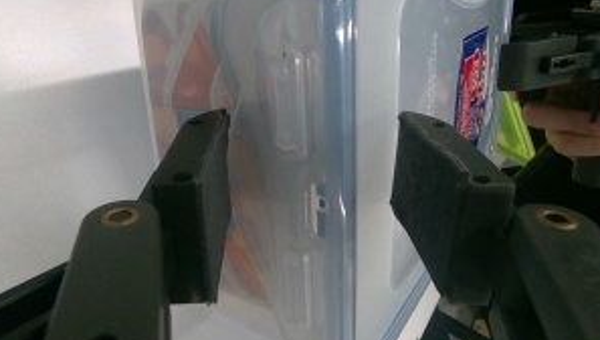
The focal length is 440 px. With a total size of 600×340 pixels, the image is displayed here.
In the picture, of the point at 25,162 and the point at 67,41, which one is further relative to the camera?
the point at 67,41

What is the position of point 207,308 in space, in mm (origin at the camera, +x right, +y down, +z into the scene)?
(-32, 48, 152)

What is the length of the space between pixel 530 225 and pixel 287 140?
5.3 cm

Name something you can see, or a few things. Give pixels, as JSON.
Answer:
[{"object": "container", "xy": [382, 37]}]

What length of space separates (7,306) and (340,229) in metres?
0.068

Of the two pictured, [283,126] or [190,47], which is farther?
[190,47]

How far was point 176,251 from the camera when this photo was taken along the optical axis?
0.271ft

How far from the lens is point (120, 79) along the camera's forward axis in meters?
0.154

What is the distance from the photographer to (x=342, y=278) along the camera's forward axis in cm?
11.2

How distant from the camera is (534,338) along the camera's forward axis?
0.073 metres

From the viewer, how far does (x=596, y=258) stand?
0.068 m

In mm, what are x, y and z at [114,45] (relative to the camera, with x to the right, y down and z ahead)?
(-68, -46, 157)

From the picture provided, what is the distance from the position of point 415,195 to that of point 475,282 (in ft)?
0.079

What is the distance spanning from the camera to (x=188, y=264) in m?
0.084

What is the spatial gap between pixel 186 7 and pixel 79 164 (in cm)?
5.9

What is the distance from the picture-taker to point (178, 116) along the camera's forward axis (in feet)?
0.456

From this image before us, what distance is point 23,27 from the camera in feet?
0.434

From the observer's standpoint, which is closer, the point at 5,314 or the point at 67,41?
the point at 5,314
